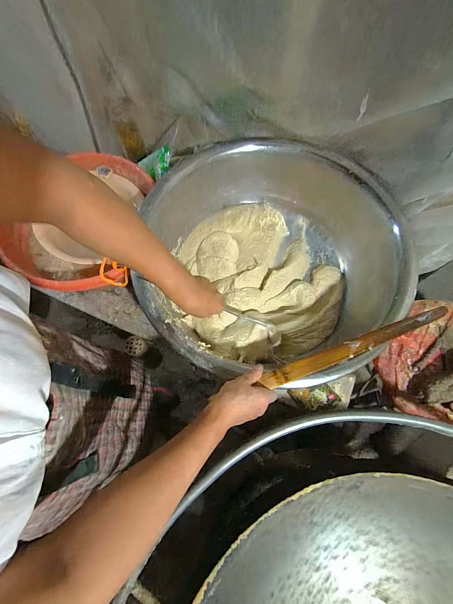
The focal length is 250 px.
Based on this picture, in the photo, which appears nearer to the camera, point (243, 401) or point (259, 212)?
point (243, 401)

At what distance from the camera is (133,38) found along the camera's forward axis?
585 millimetres

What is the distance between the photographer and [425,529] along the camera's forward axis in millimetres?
335

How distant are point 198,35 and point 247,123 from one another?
0.193 m

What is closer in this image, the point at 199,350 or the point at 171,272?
the point at 171,272

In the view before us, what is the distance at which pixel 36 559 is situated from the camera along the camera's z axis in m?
0.206

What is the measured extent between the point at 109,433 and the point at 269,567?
389 mm

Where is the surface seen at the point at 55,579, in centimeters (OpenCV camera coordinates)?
(-14.0, 22.9, 19.5)

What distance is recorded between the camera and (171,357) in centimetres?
125.4

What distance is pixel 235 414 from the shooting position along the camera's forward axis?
1.191 feet

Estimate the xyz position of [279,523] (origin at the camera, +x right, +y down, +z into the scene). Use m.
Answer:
(0.075, 0.315, 0.334)

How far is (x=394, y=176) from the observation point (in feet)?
1.911

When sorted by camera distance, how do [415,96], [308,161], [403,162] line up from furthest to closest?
[308,161]
[403,162]
[415,96]

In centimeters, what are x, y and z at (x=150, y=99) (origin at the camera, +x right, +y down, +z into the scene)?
(-20.0, -53.2, 70.5)

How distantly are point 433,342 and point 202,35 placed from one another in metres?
0.815

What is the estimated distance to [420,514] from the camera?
0.341 m

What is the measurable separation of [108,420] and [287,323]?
1.540ft

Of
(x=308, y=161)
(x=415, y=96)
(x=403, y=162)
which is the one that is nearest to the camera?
(x=415, y=96)

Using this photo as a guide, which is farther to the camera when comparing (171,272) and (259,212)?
(259,212)

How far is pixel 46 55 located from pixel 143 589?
1.194 m

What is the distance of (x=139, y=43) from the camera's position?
0.590m

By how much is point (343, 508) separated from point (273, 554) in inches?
4.59

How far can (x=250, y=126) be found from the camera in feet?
2.221
